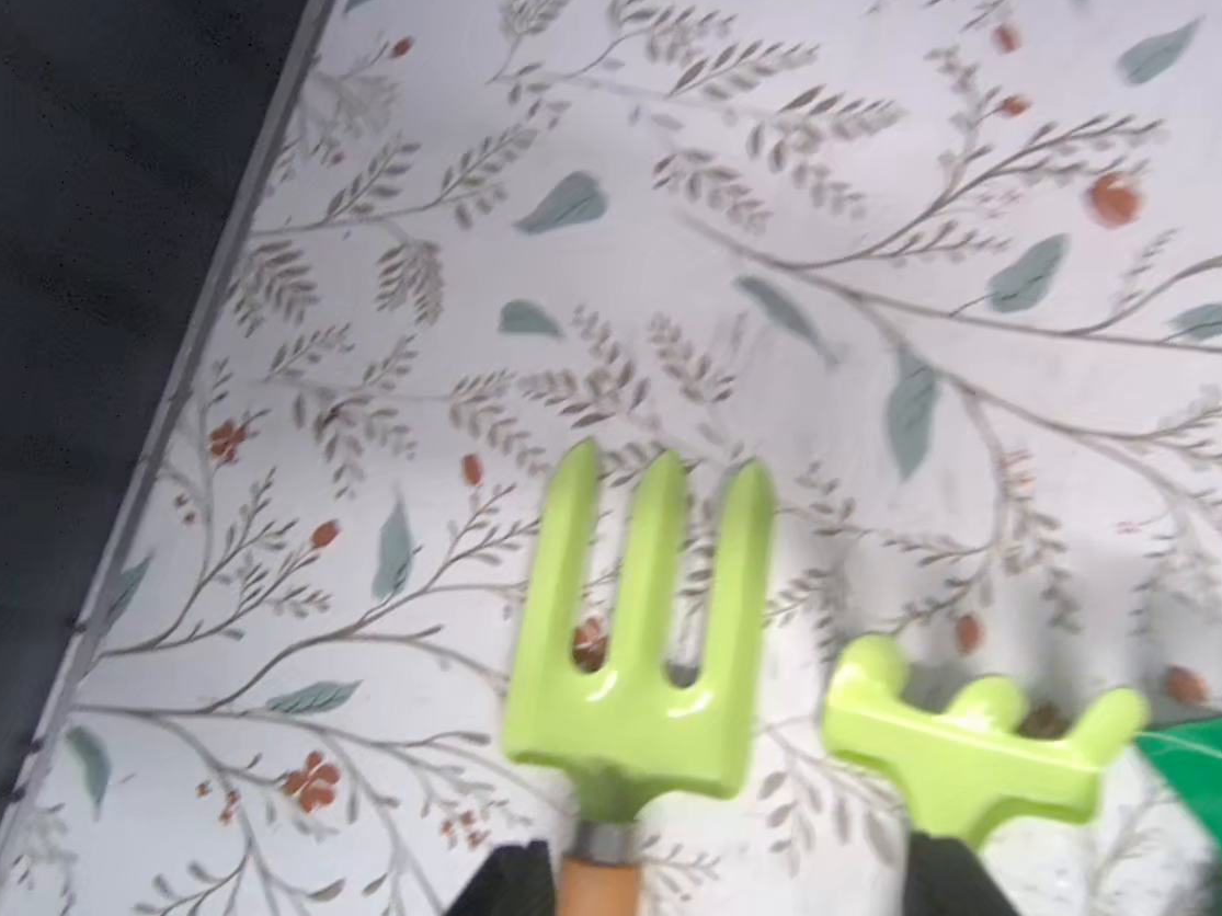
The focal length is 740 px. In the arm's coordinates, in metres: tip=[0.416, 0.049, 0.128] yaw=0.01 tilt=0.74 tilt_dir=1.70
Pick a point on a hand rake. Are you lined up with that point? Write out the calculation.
Hand rake: pixel (637, 736)
Where the gripper would land, going straight down: (766, 766)
Offset right in the image ~ -0.036 m
Offset up in the image ~ 0.007 m
Image right, in the arm's axes = (cos(yaw), sin(yaw)) = (cos(0.01), sin(0.01)) = (1.000, 0.010)
Image up, in the arm's axes = (-sin(yaw), cos(yaw)) = (-0.010, 1.000)
Move = offset right * image right + offset up * image up = -0.036 * (1.000, 0.010) + 0.007 * (-0.010, 1.000) = (-0.036, 0.007) m
Goal = tip + move = (0.416, 0.049) + (-0.036, 0.007) = (0.380, 0.056) m
Length of the move = sqrt((-0.036)**2 + 0.007**2) = 0.037 m
Lined up (within 0.02 m)? 0.037 >= 0.02, so no
